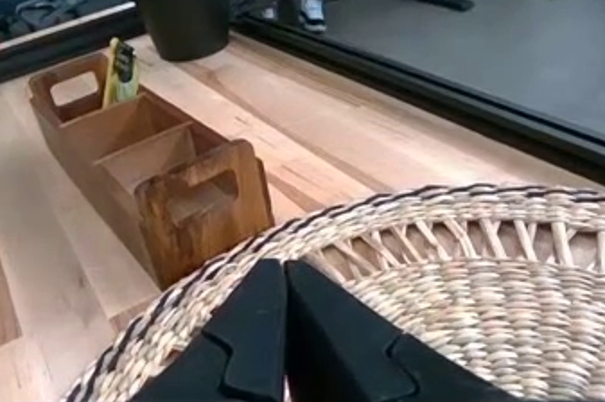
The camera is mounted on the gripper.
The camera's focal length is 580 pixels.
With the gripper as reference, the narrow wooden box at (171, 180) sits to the left.
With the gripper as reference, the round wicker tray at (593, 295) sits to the right.
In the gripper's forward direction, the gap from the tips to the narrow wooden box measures twenty centimetres.
